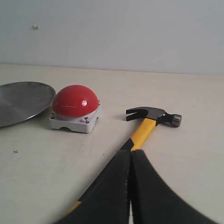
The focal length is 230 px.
Is 0.2 meters more than the distance from the fingertips to the red button near <74, 100>?
=> no
How distant is the hammer near <143, 130> from the gripper fingertips (m)?
=> approximately 0.28 meters
